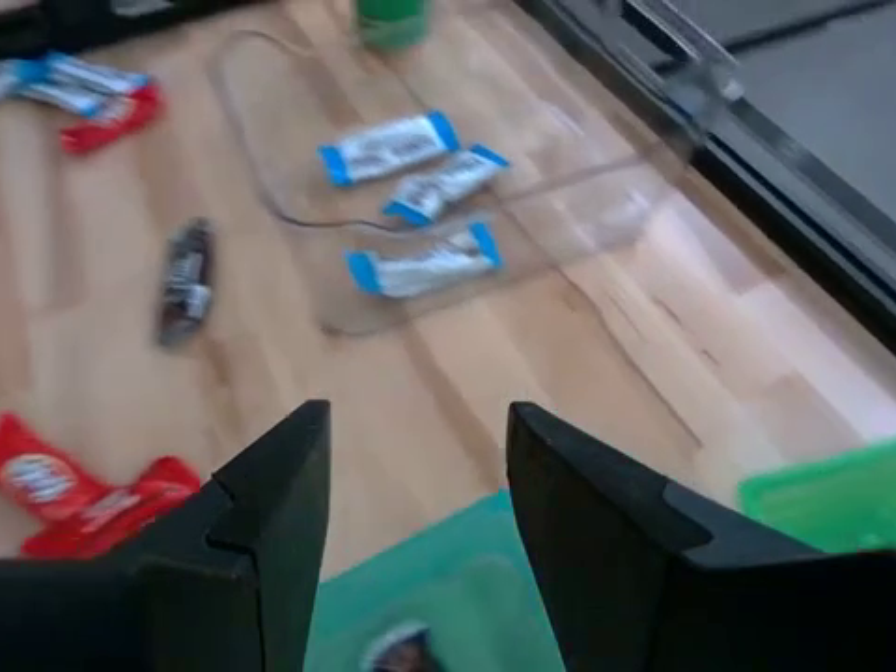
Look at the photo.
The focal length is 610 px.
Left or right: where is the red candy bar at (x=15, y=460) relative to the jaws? Left.
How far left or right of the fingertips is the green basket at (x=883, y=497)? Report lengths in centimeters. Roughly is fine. 22 centimeters to the right.
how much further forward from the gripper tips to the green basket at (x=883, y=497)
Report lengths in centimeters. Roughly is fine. Approximately 14 centimeters.
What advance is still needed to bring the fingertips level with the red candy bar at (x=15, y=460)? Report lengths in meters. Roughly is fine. Approximately 0.17 meters.
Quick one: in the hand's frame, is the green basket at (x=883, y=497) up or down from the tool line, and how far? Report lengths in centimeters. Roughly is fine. 11 centimeters down.
